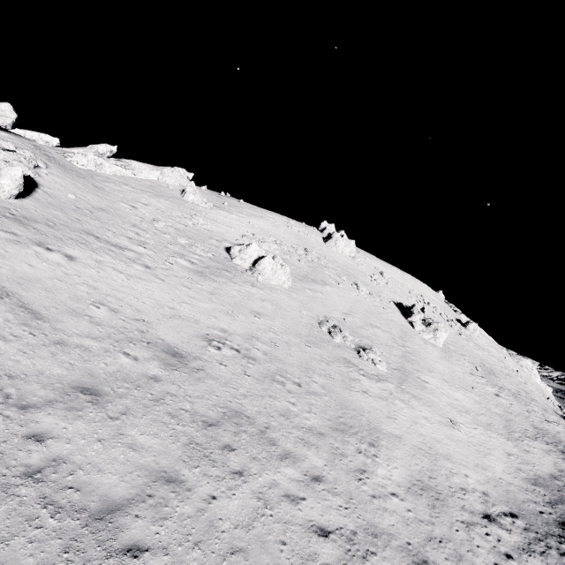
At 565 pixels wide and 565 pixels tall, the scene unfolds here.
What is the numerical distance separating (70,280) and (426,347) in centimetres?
3570

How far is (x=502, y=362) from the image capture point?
51156mm

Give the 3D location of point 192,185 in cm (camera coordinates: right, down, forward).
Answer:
(-1394, -1490, 4353)

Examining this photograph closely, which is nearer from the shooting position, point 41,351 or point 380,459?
point 41,351

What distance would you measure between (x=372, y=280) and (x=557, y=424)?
90.2ft

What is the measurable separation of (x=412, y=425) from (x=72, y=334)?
65.5 feet

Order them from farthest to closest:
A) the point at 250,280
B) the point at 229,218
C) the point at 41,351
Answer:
the point at 229,218 → the point at 250,280 → the point at 41,351

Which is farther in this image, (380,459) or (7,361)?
(380,459)

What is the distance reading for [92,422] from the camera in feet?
29.9

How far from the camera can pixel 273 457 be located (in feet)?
36.7

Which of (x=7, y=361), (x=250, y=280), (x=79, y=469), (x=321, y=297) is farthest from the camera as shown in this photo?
(x=321, y=297)

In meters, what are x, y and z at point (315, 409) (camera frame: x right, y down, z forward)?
(1.79, 6.84, 15.25)

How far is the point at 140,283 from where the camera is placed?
18.2 m

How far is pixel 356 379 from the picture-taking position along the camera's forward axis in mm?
20281

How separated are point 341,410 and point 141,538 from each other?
37.9 ft

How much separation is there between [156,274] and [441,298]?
80.3 meters

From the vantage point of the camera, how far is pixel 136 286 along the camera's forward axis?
17.7 metres

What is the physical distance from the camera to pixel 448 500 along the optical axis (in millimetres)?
13812

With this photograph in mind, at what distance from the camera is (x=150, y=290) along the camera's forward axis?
18.0m

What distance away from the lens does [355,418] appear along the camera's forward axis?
640 inches

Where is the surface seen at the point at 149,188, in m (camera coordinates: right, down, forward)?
(-19.33, -13.68, 41.09)

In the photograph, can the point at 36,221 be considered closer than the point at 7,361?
No

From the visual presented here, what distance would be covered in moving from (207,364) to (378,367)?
1512cm
